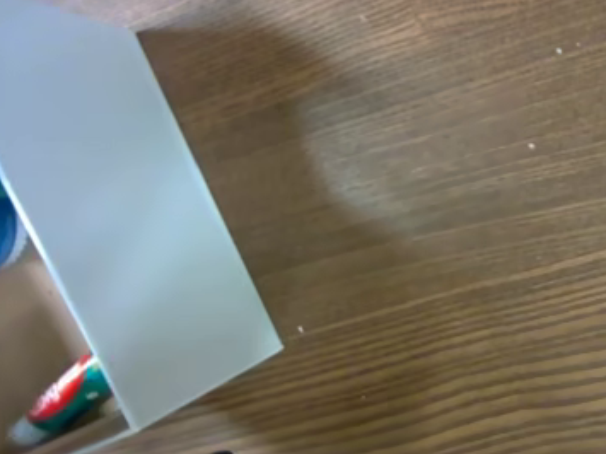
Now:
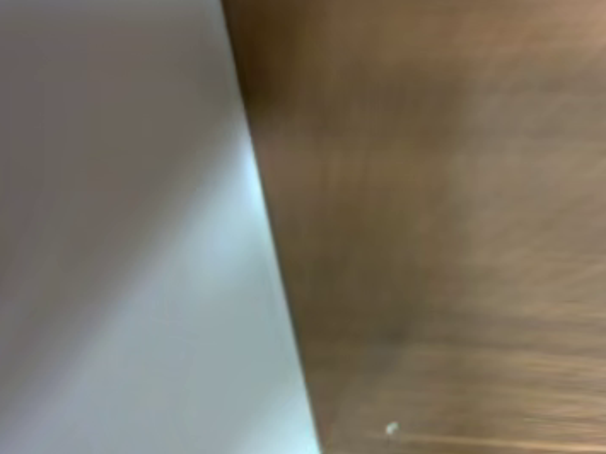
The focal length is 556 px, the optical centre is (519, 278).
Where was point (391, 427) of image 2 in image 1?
[300, 329]
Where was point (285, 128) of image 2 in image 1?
[203, 151]
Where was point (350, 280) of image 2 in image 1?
[256, 231]
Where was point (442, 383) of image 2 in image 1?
[323, 283]
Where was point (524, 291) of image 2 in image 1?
[351, 205]
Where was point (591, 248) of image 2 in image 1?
[377, 167]
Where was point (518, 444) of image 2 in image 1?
[379, 313]
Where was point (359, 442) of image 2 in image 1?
[286, 345]
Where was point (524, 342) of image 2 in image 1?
[361, 239]
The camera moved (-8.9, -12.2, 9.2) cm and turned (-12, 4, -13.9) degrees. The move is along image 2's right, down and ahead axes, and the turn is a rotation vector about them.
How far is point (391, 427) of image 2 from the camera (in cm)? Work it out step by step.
Same point in image 1: (300, 329)
Lens distortion: small
With the camera's turn undone = (300, 329) rotated by (12, -4, 13.9) degrees = (259, 151)
Parallax in y = 151 - 427 = -276 px
Pixels from centre = 151 - 278 = -127 px
Depth = (focal length * move down - pixels from centre * move ahead) / parallax = (556 * (-12.2) - (-127) * 9.2) / (-276) = (-6783.2 - (-1168.4)) / (-276) = -5614.8 / (-276) = 20.3 cm
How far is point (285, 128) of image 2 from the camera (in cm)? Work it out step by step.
Same point in image 1: (203, 151)
Lens distortion: small
With the camera's turn undone = (203, 151) rotated by (12, -4, 13.9) degrees = (178, -78)
Parallax in y = -78 - 128 = -206 px
Pixels from centre = -78 - 278 = -356 px
Depth = (focal length * move down - pixels from centre * move ahead) / parallax = (556 * (-12.2) - (-356) * 9.2) / (-206) = (-6783.2 - (-3275.2)) / (-206) = -3508 / (-206) = 17.0 cm
